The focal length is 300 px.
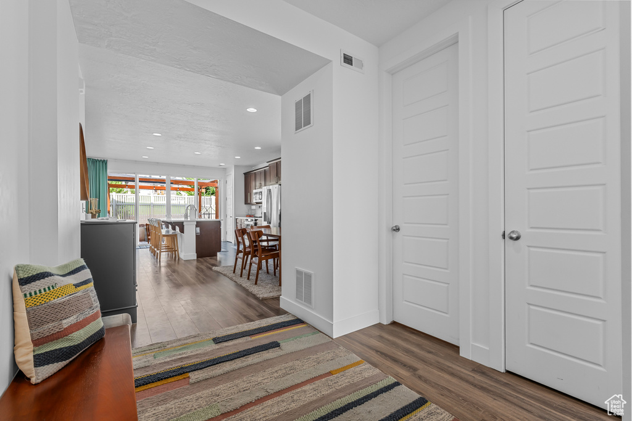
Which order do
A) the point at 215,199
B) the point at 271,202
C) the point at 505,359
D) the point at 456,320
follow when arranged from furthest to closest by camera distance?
the point at 215,199, the point at 271,202, the point at 456,320, the point at 505,359

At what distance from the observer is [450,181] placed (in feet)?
7.91

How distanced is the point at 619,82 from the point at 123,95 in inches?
187

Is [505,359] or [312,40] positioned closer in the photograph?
[505,359]

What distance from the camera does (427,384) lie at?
1852 millimetres

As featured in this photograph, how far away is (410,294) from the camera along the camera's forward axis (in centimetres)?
274

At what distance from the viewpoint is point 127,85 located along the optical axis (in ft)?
11.8

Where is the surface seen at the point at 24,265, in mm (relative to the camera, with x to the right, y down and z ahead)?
(-1048, 197, 1072)

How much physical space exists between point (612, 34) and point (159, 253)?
6.92m

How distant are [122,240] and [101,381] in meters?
2.07

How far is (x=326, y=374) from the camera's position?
196cm

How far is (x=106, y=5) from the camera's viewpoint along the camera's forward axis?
6.21 feet

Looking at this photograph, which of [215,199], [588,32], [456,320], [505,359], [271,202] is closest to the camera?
[588,32]

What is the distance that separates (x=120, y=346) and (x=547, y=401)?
2236mm

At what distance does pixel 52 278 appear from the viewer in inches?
44.1

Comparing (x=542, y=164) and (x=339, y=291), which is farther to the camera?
(x=339, y=291)

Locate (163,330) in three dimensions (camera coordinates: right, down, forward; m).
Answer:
(-1.38, 1.08, 2.69)

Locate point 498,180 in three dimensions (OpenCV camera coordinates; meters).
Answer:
(1.25, -0.21, 2.04)

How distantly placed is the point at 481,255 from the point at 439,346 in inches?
32.3

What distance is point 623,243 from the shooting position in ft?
2.39

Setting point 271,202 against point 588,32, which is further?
point 271,202

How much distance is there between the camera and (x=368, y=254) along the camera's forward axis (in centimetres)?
288

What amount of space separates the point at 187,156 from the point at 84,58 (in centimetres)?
530
